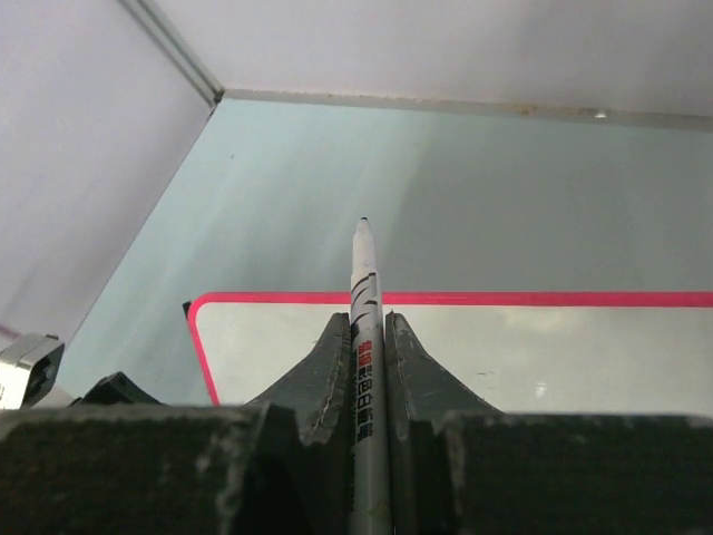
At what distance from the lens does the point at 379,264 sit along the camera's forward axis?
0.548 metres

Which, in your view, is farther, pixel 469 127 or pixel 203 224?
pixel 203 224

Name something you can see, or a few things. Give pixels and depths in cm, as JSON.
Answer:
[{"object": "whiteboard", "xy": [608, 346], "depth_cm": 23.3}, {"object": "white marker", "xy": [365, 268], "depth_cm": 15.2}]

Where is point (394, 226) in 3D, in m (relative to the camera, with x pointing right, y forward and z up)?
(0.045, 0.563, 0.048)

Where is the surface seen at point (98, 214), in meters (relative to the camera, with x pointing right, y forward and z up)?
(-0.395, 0.743, 0.081)

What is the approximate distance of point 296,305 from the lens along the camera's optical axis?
0.980ft

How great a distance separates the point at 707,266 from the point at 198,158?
0.685 metres

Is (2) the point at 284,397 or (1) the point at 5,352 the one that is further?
(1) the point at 5,352

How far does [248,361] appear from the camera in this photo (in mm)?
329

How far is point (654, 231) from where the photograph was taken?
448 mm

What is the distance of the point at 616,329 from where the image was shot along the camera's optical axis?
22.9 centimetres

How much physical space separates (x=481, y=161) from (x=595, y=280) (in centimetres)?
19.4

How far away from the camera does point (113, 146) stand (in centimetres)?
73.6

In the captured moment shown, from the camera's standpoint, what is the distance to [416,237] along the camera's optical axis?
1.791 feet

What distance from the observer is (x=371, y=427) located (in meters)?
0.101

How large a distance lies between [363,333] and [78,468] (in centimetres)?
9.6

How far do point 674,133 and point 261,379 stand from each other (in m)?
0.477

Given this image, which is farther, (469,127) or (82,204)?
(82,204)
